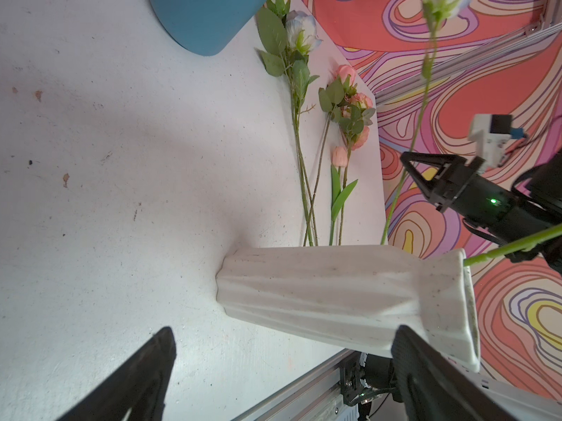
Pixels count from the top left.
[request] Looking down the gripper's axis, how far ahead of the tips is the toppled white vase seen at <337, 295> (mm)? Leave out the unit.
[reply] 66
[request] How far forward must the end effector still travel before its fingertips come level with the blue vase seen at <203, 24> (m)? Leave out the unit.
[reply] 0.249
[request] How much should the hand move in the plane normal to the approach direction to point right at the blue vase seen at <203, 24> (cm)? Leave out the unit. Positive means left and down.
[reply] 8.6, -13.9
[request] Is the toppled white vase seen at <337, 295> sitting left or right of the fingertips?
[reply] right
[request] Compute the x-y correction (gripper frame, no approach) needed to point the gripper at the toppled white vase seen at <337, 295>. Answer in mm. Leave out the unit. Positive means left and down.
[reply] -40, 47
